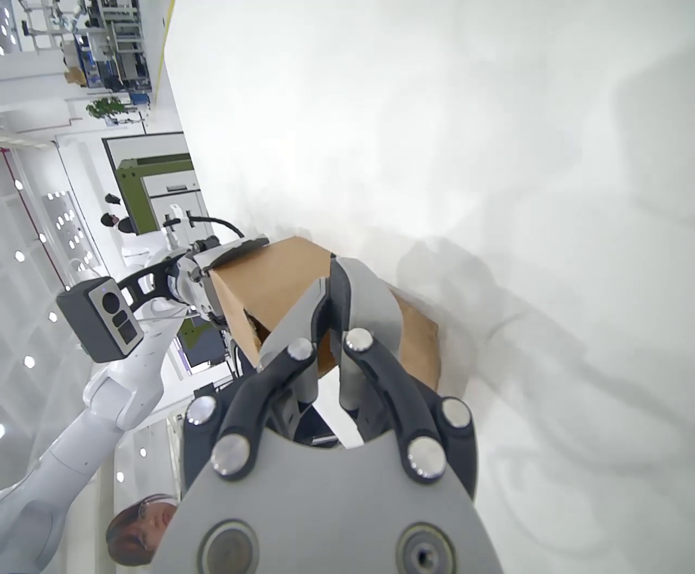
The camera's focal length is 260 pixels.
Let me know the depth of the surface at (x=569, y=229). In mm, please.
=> 75
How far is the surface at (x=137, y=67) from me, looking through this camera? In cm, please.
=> 399.1
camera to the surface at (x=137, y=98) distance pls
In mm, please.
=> 4384
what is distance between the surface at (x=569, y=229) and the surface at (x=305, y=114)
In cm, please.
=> 16.3
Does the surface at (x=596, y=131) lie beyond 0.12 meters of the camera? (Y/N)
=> N
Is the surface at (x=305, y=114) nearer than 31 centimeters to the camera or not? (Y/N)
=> Y
